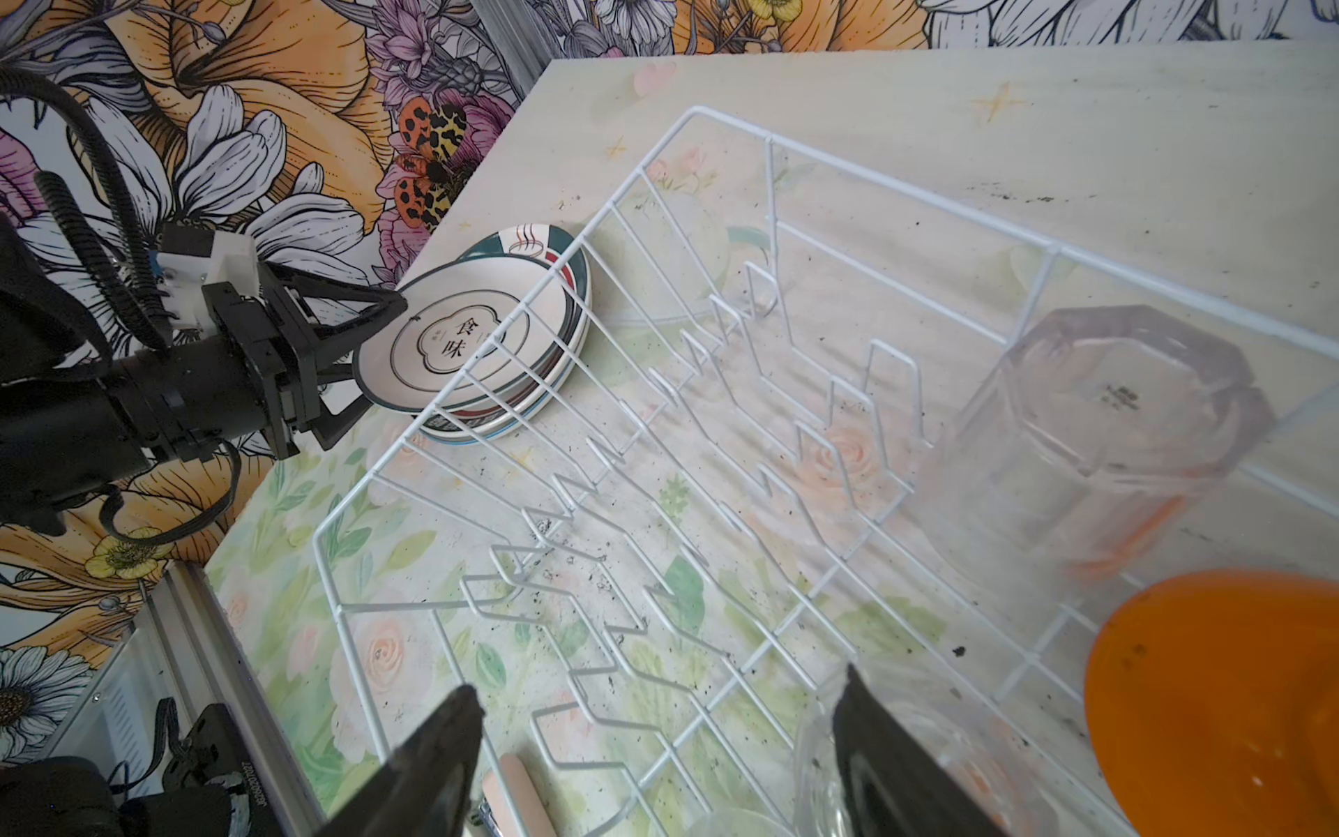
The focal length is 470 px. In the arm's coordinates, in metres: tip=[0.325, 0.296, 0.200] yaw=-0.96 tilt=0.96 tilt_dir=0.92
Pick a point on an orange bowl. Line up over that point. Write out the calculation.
Orange bowl: pixel (1211, 684)
Spot straight below the gripper: (791, 686)
Gap right in the picture: about 0.143 m
Gap up in the picture: about 0.001 m
Picture right, in the arm's axes = (cos(yaw), sin(yaw)) = (cos(-0.96), sin(-0.96)) = (0.574, -0.819)
Picture up, in the arm's axes = (-sin(yaw), cos(yaw)) = (0.819, 0.574)
Move = gap right * picture right + gap up * picture up = 0.143 * (0.574, -0.819) + 0.001 * (0.819, 0.574) = (0.083, -0.117) m
New position = tip + move = (0.325, 0.296) + (0.083, -0.117) = (0.408, 0.179) m
Distance to move = sqrt(0.083^2 + (-0.117)^2) = 0.143 m
Lined up to begin with (within 0.02 m)? 0.143 >= 0.02, so no
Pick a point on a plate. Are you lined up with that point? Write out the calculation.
Plate: pixel (462, 298)
Spot straight below the gripper: (791, 686)
Gap right in the picture: about -0.257 m
Gap up in the picture: about 0.307 m
Picture right, in the arm's axes = (cos(yaw), sin(yaw)) = (cos(-0.96), sin(-0.96)) = (0.574, -0.819)
Picture up, in the arm's axes = (-sin(yaw), cos(yaw)) = (0.819, 0.574)
Move = gap right * picture right + gap up * picture up = -0.257 * (0.574, -0.819) + 0.307 * (0.819, 0.574) = (0.104, 0.387) m
New position = tip + move = (0.325, 0.296) + (0.104, 0.387) = (0.429, 0.683) m
Distance to move = sqrt(0.104^2 + 0.387^2) = 0.401 m
Lined up (within 0.02 m)? 0.401 >= 0.02, so no
